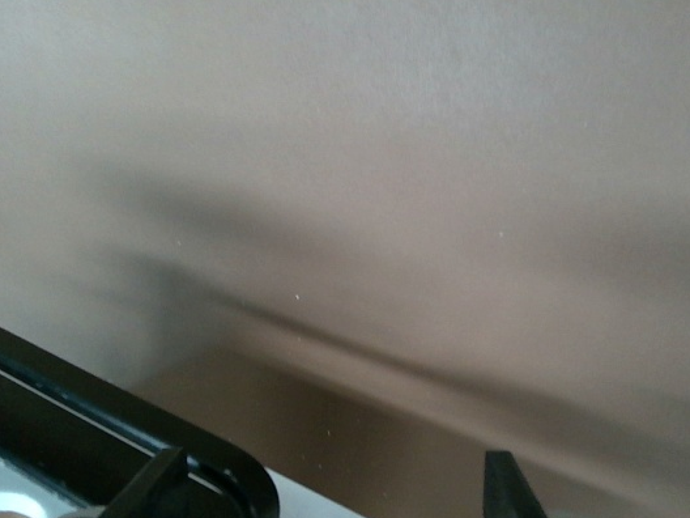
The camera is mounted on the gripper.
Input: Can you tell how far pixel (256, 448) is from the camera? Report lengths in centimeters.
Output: 34.9cm
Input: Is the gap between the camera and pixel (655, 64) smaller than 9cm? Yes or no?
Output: no
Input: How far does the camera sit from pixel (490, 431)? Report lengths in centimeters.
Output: 26.6cm
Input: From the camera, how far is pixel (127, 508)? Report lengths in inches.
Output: 4.6in
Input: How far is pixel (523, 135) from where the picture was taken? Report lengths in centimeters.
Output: 22.7cm
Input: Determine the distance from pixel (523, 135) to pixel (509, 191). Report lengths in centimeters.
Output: 2.6cm
